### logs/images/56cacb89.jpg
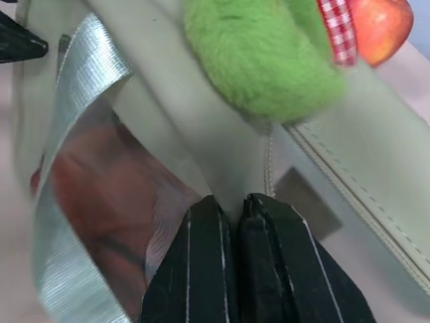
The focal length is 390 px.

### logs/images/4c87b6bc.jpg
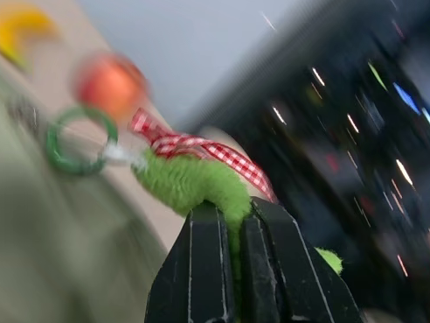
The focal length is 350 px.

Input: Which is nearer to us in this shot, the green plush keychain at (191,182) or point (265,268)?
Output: point (265,268)
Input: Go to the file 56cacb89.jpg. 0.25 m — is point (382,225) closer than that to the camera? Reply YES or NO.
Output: YES.
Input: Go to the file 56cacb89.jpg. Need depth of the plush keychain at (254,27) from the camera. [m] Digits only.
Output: 0.092
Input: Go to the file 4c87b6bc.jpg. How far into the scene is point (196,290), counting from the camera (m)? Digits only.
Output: 0.060
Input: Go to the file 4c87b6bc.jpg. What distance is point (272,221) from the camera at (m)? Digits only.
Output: 0.078
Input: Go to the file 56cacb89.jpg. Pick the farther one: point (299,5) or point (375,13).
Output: point (375,13)
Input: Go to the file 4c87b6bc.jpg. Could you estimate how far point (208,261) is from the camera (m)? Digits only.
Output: 0.065
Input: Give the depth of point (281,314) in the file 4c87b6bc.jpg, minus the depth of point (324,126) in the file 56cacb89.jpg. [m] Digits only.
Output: -0.054
